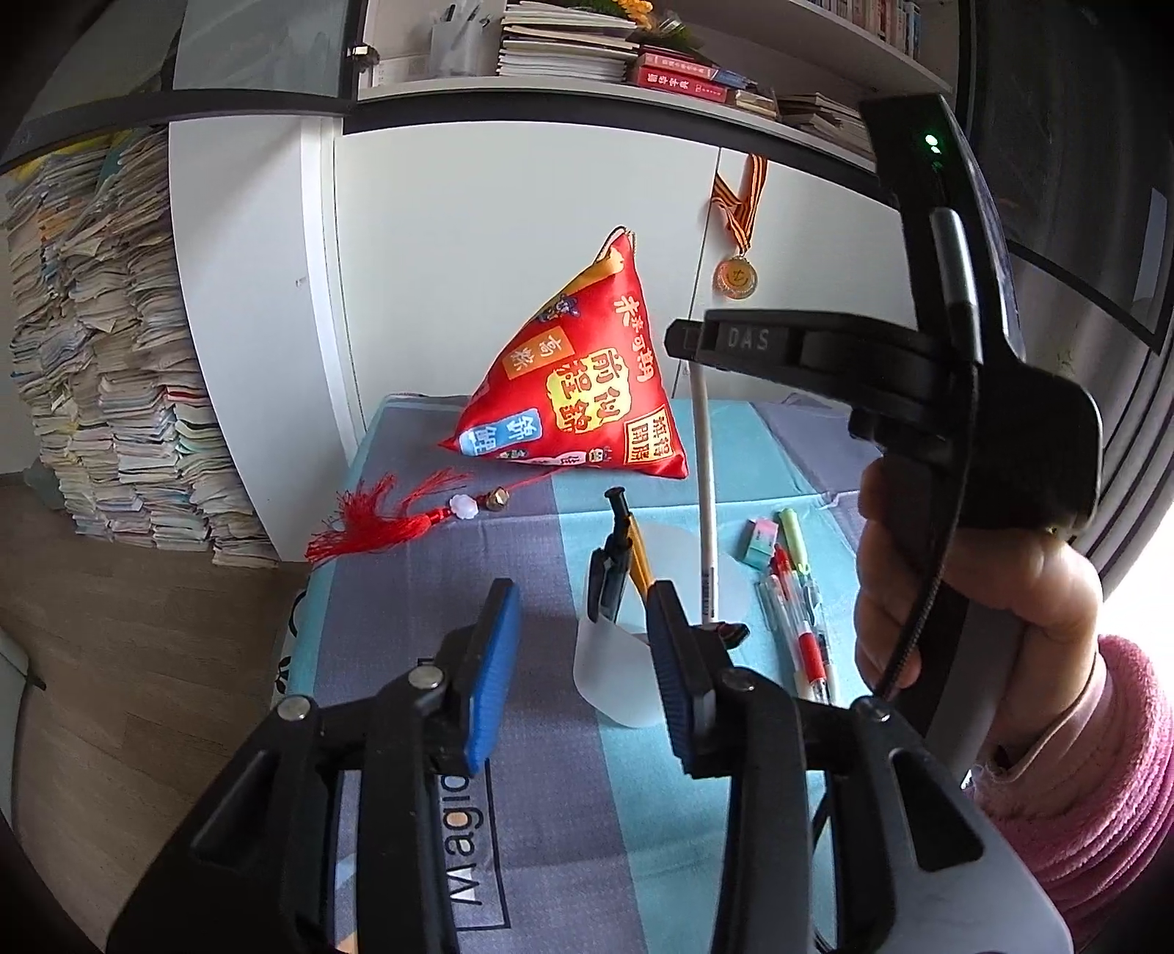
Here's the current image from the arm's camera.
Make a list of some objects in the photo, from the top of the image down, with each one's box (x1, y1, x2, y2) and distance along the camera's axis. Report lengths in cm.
red tassel: [305, 468, 467, 567], 30.5 cm
teal eraser: [742, 519, 779, 572], 32.5 cm
white pen holder: [573, 521, 751, 728], 19.1 cm

